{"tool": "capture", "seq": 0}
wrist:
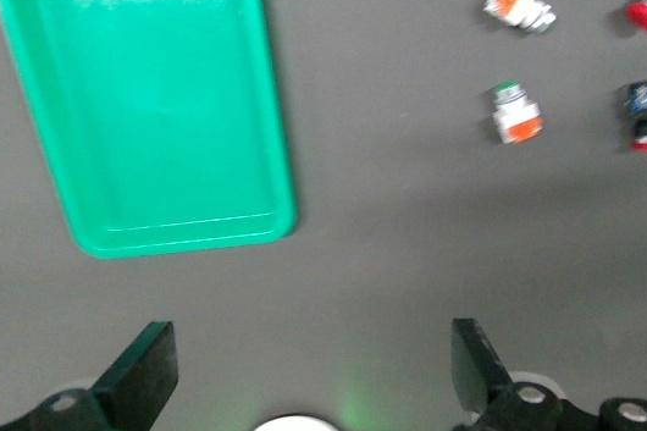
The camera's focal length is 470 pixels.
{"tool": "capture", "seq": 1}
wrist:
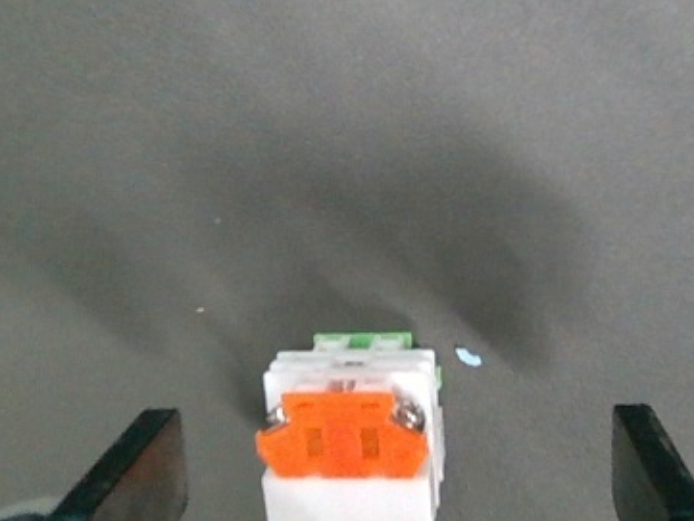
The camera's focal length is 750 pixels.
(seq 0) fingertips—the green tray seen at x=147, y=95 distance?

44.8 cm

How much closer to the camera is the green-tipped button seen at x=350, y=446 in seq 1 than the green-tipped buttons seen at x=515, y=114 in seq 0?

35.6 cm

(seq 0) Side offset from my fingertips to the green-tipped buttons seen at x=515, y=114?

right 19.3 cm

